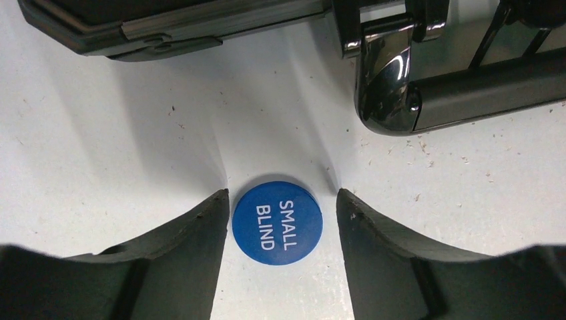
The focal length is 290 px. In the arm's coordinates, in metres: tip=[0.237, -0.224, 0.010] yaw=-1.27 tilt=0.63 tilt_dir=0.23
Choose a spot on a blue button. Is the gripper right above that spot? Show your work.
Blue button: at (277, 216)
Spot straight below the gripper: (282, 197)
Gap right in the image ≈ -0.002 m
Gap up in the image ≈ -0.010 m
Image right, in the arm's axes = (cos(yaw), sin(yaw)) = (cos(-1.27), sin(-1.27)) = (0.296, -0.955)
Image up, in the arm's axes = (-sin(yaw), cos(yaw)) = (0.955, 0.296)
Move = gap right · image right + gap up · image up = -0.002 · (0.296, -0.955) + (-0.010) · (0.955, 0.296) = (-0.010, -0.001) m
Goal = tip + move = (0.237, -0.224) + (-0.010, -0.001) = (0.227, -0.225) m
Length of the move = √((-0.010)² + (-0.001)²) = 0.010 m
Lined up (within 0.02 m)? 0.010 < 0.02, so yes
